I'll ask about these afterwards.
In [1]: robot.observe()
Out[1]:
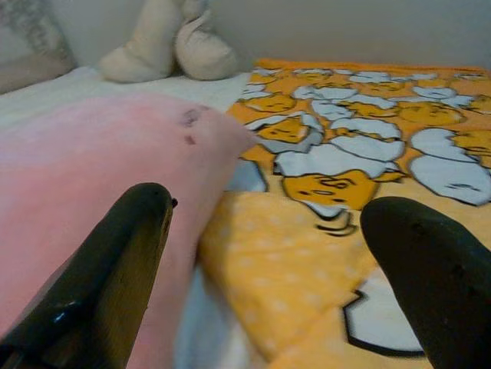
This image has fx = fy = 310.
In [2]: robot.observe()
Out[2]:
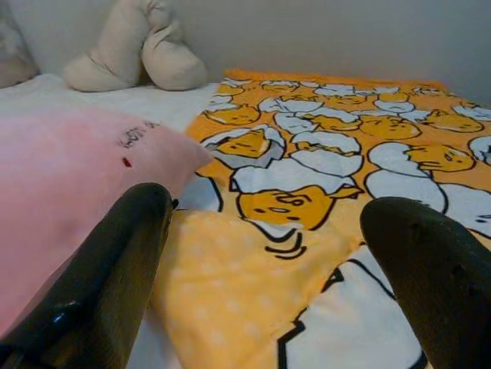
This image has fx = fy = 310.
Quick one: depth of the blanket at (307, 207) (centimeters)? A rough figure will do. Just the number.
45
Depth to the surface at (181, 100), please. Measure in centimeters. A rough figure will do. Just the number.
97
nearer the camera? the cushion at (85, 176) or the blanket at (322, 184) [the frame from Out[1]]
cushion
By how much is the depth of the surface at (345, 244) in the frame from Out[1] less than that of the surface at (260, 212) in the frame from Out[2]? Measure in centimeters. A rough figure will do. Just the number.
13
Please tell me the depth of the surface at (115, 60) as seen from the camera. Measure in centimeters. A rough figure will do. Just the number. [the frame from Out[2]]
107
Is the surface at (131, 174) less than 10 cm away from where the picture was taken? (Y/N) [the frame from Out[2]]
N.
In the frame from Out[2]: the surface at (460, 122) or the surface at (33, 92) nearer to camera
surface at (460, 122)
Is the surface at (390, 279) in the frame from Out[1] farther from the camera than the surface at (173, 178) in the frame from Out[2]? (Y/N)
N.
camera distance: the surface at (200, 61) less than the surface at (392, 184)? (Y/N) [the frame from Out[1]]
N.
